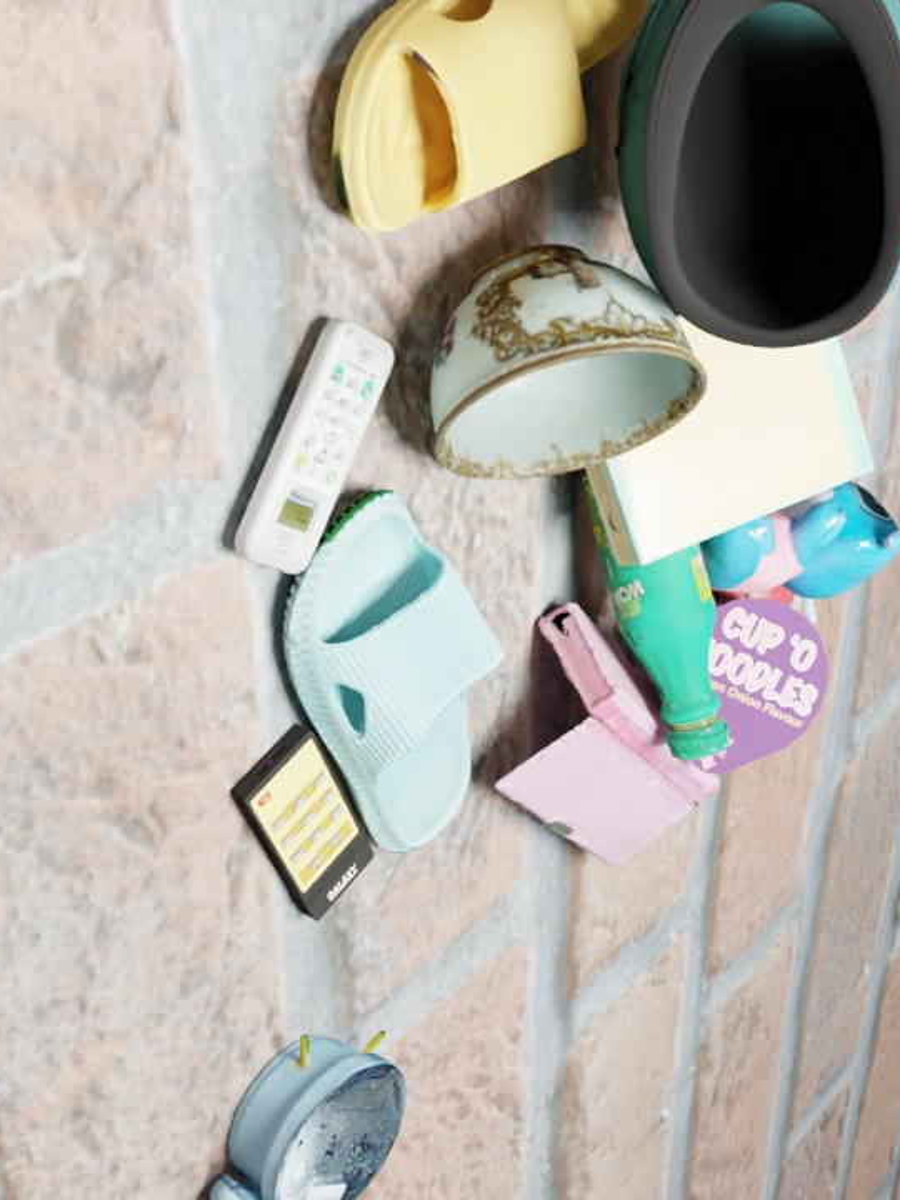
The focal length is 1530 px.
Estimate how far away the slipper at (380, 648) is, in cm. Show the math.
Edges: (325, 538), (465, 795)
Actual size parallel to the image plane ≈ 17.5 cm
Size in the image = √((465 - 325)² + (795 - 538)²) = 293 px
Distance from the camera = focal length · actual size / size in the image = 1530 · 17.5 / 293 = 91.4 cm
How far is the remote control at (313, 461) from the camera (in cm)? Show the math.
Edges: (363, 327), (263, 566)
Actual size parallel to the image plane ≈ 13.5 cm
Size in the image = √((363 - 263)² + (566 - 327)²) = 259 px
Distance from the camera = focal length · actual size / size in the image = 1530 · 13.5 / 259 = 79.7 cm
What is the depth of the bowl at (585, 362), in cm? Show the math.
Edges: (429, 381), (706, 381)
Actual size parallel to the image plane ≈ 15.7 cm
Size in the image = 706 - 429 = 277 px
Distance from the camera = focal length · actual size / size in the image = 1530 · 15.7 / 277 = 86.7 cm
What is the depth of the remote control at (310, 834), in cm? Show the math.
Edges: (266, 751), (347, 887)
Actual size parallel to the image plane ≈ 9.5 cm
Size in the image = √((347 - 266)² + (887 - 751)²) = 158 px
Distance from the camera = focal length · actual size / size in the image = 1530 · 9.5 / 158 = 92.0 cm
